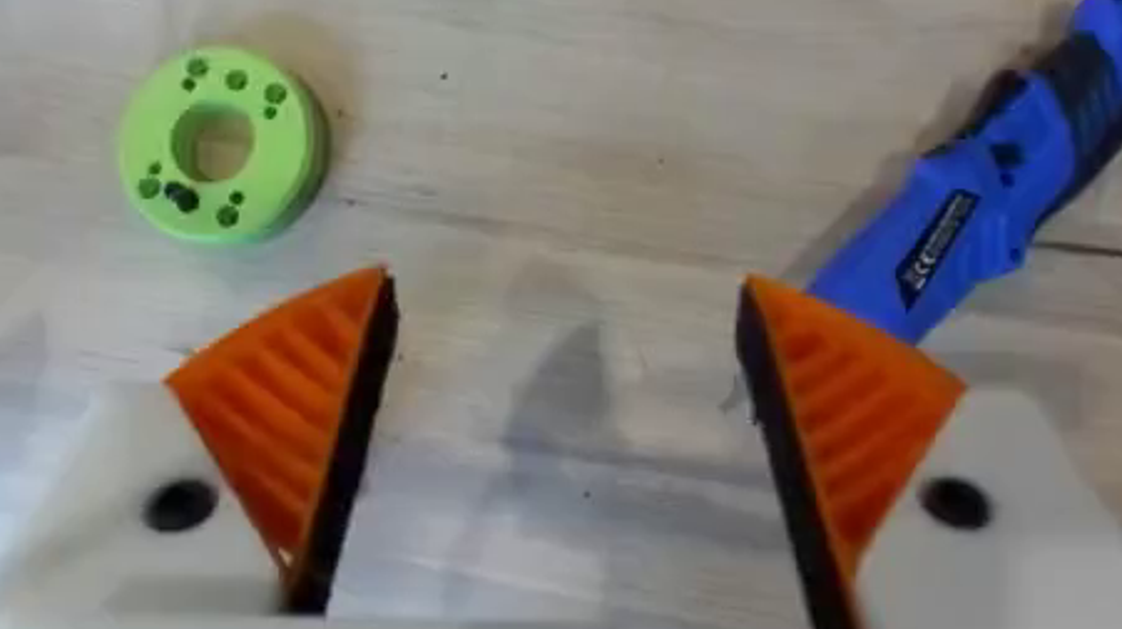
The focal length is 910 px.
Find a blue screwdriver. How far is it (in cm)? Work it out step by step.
Pixel: (998, 187)
Edge pixels: (960, 130), (1050, 212)
Apparent size = sqrt((1050 - 960)^2 + (212 - 130)^2) = 122 px
Real size ≈ 4.6 cm
Distance from the camera = focal length * real size / apparent size = 910 * 4.6 / 122 = 34.3 cm
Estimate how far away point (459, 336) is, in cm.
39.7
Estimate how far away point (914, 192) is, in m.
0.353
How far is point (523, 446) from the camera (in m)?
0.389
